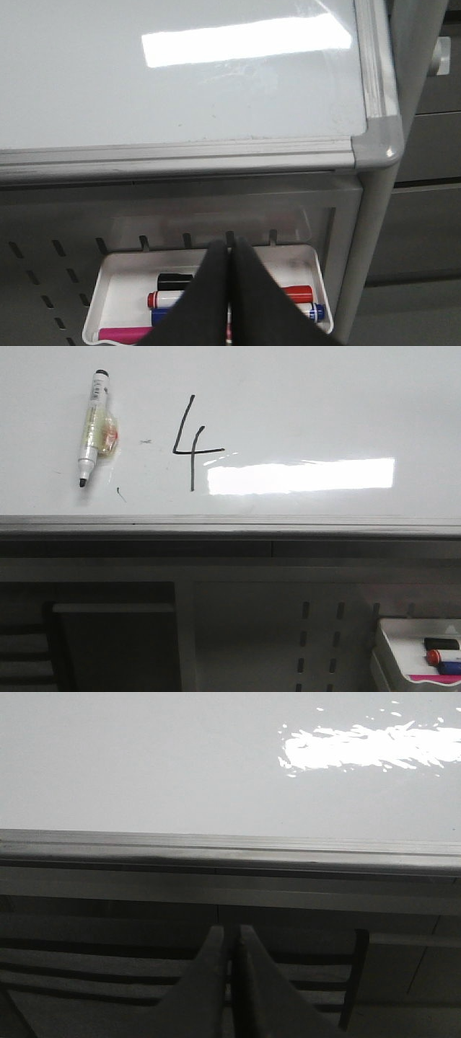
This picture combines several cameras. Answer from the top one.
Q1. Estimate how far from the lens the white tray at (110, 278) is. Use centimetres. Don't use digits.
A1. thirty-five centimetres

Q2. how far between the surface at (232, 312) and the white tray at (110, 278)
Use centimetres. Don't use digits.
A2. twenty-eight centimetres

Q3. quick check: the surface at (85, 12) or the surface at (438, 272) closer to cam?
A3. the surface at (85, 12)

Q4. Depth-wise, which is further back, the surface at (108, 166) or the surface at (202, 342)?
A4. the surface at (108, 166)

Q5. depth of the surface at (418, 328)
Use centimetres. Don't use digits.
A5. one hundred eight centimetres

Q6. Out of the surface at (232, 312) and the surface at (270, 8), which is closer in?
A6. the surface at (232, 312)

